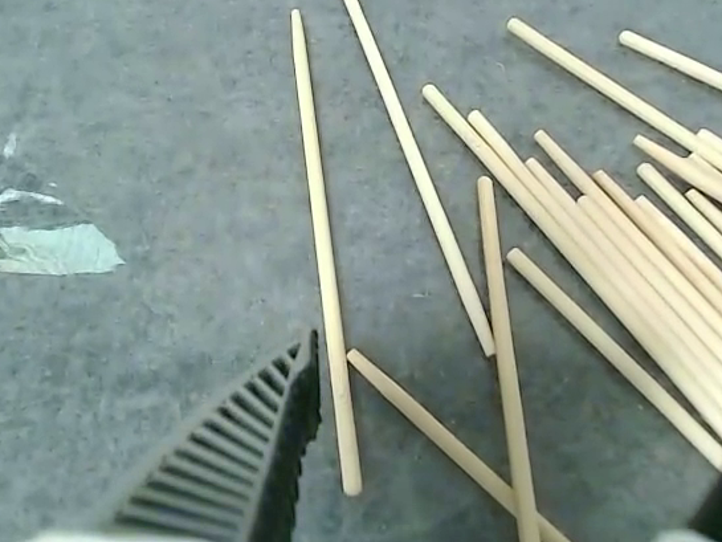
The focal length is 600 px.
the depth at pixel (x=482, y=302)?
About 17.2 cm from the camera.
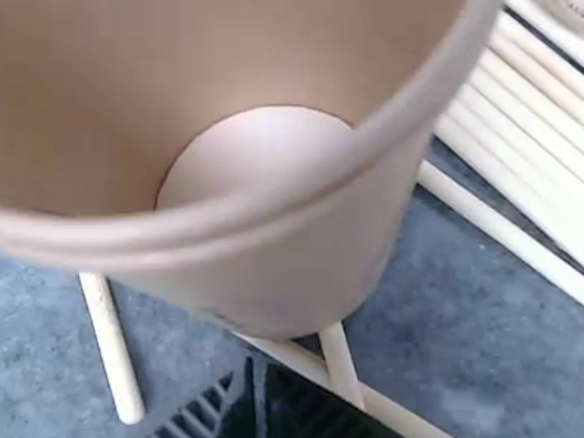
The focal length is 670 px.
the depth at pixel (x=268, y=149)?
About 15.3 cm from the camera.
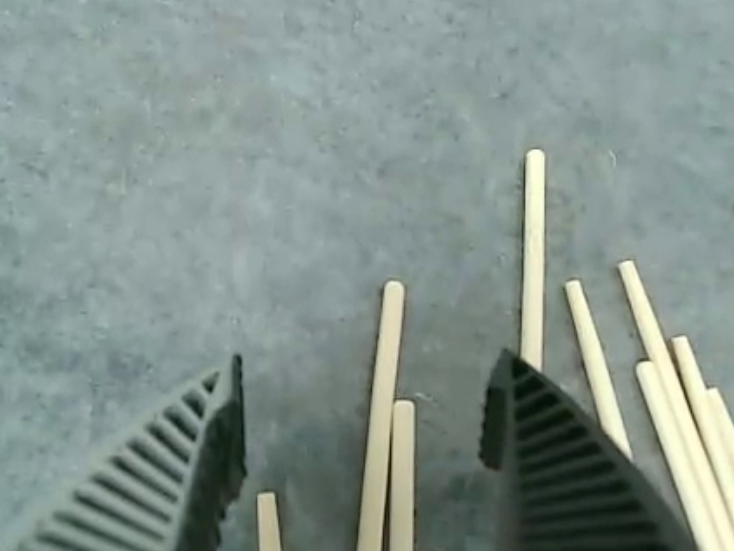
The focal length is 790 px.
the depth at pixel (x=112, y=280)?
About 16.3 cm from the camera.
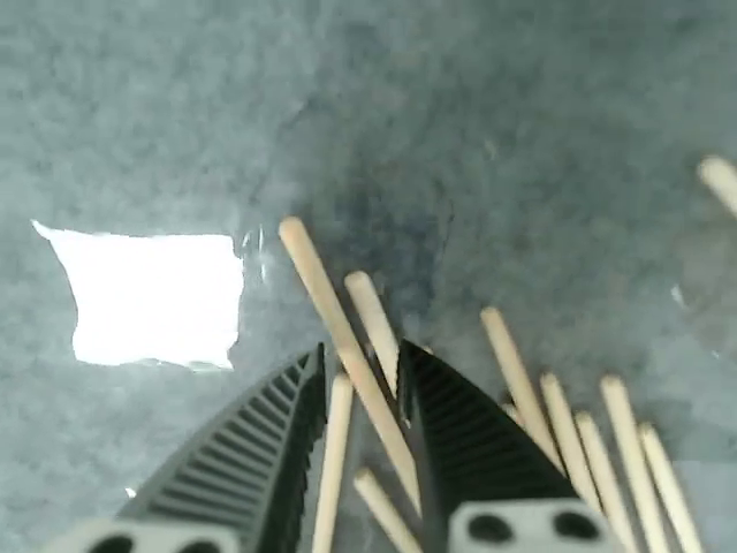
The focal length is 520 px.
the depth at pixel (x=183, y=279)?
About 12.1 cm from the camera.
